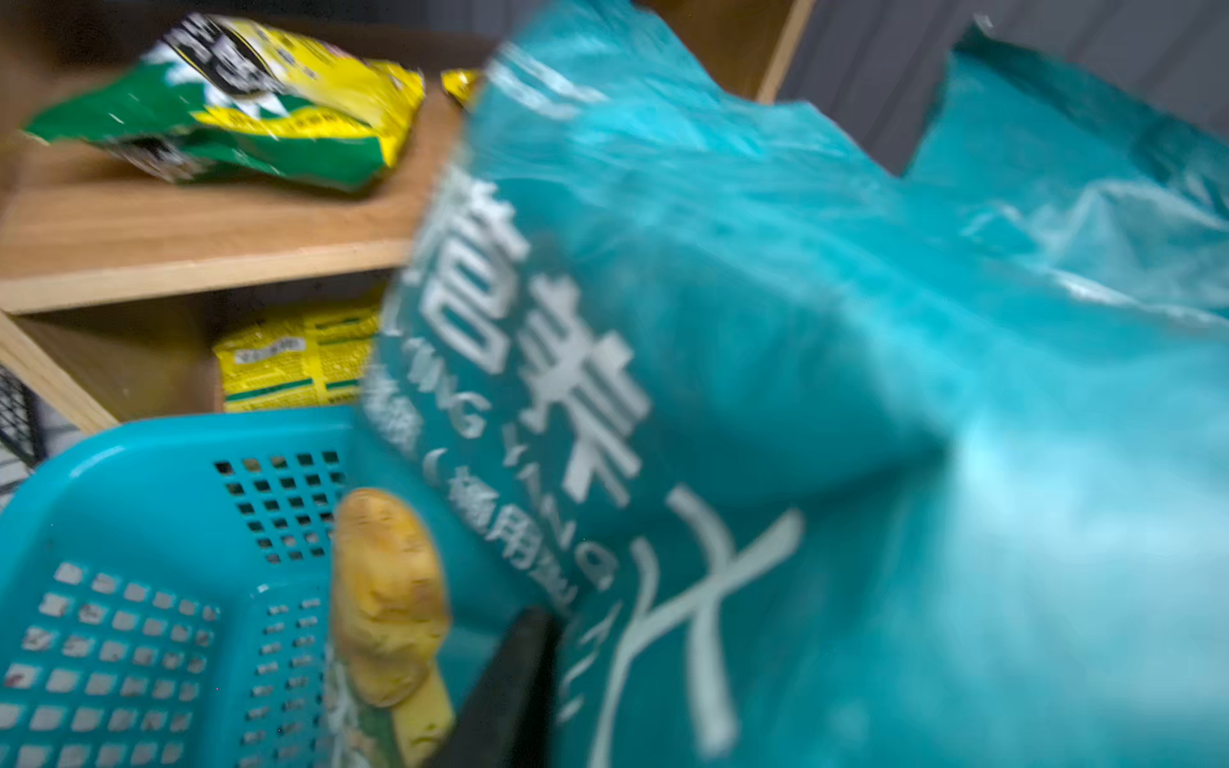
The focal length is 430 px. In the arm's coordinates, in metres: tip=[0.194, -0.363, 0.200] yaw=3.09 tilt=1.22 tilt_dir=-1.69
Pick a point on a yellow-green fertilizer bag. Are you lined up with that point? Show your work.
Yellow-green fertilizer bag: at (240, 94)
Where the gripper would land if lowered vertically: (599, 650)
Gap right in the image ≈ -0.149 m
Gap up in the image ≈ 0.159 m
Image right, in the arm's axes = (cos(yaw), sin(yaw)) = (cos(3.09), sin(3.09)) = (-0.999, 0.052)
Image up, in the arm's axes = (-sin(yaw), cos(yaw)) = (-0.052, -0.999)
Move = gap right × image right + gap up × image up = -0.149 × (-0.999, 0.052) + 0.159 × (-0.052, -0.999) = (0.141, -0.167) m
New position = tip + move = (0.194, -0.363) + (0.141, -0.167) = (0.335, -0.530) m
Distance to move = √(0.141² + (-0.167)²) = 0.219 m
Lined up (within 0.02 m)? 0.219 ≥ 0.02, so no
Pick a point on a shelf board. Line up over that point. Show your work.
Shelf board: at (109, 235)
Where the gripper would land if lowered vertically: (599, 650)
Gap right in the image ≈ -0.182 m
Gap up in the image ≈ 0.113 m
Image right, in the arm's axes = (cos(yaw), sin(yaw)) = (cos(3.09), sin(3.09)) = (-0.999, 0.052)
Image up, in the arm's axes = (-sin(yaw), cos(yaw)) = (-0.052, -0.999)
Move = gap right × image right + gap up × image up = -0.182 × (-0.999, 0.052) + 0.113 × (-0.052, -0.999) = (0.176, -0.122) m
New position = tip + move = (0.194, -0.363) + (0.176, -0.122) = (0.370, -0.485) m
Distance to move = √(0.176² + (-0.122)²) = 0.214 m
Lined up already (within 0.02 m)? 0.214 ≥ 0.02, so no
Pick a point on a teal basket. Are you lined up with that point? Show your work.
Teal basket: at (168, 553)
Where the gripper would land if lowered vertically: (599, 650)
Gap right in the image ≈ -0.187 m
Gap up in the image ≈ 0.053 m
Image right, in the arm's axes = (cos(yaw), sin(yaw)) = (cos(3.09), sin(3.09)) = (-0.999, 0.052)
Image up, in the arm's axes = (-sin(yaw), cos(yaw)) = (-0.052, -0.999)
Move = gap right × image right + gap up × image up = -0.187 × (-0.999, 0.052) + 0.053 × (-0.052, -0.999) = (0.184, -0.063) m
New position = tip + move = (0.194, -0.363) + (0.184, -0.063) = (0.378, -0.426) m
Distance to move = √(0.184² + (-0.063)²) = 0.194 m
Lined up (within 0.02 m)? 0.194 ≥ 0.02, so no
